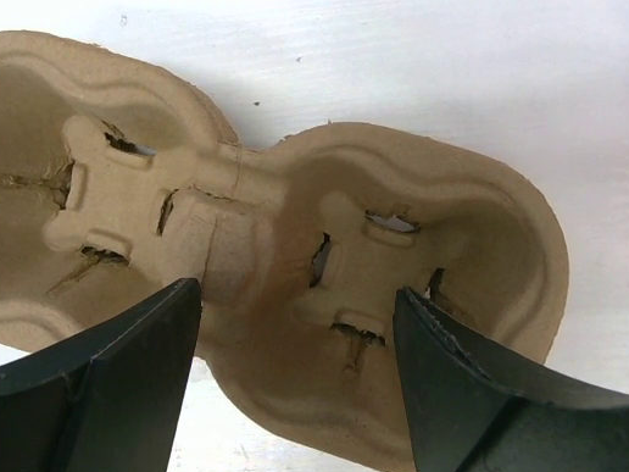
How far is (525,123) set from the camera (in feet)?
0.655

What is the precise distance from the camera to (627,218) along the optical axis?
7.83 inches

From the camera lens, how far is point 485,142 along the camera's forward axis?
202 millimetres

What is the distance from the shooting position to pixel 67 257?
18.7 centimetres

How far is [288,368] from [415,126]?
0.113 m

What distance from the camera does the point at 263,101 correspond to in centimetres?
21.0

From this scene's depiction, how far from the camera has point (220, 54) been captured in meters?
0.210

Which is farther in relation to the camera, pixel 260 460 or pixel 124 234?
pixel 260 460

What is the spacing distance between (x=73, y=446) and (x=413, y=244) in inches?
5.37

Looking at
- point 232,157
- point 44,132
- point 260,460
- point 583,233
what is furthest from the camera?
point 260,460

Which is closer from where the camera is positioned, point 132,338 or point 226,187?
point 132,338

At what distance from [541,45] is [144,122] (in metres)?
0.160

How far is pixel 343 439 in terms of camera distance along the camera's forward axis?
15.5cm

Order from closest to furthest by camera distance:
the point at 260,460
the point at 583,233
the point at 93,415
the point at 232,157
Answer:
the point at 93,415 → the point at 232,157 → the point at 583,233 → the point at 260,460

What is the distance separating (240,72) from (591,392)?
18.4cm

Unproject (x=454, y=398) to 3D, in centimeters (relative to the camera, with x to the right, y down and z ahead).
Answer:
(2.5, 2.9, 8.5)

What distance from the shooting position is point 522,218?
0.144 metres

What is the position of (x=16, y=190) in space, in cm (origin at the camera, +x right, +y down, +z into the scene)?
(-11.0, -1.7, 17.5)

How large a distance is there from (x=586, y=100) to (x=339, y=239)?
11.8 centimetres

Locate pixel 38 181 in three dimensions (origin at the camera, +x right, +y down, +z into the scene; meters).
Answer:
(-0.107, -0.021, 0.183)

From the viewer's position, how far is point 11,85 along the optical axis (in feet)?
0.523

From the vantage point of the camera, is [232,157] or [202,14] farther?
[202,14]

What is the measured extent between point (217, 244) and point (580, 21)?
0.560 ft
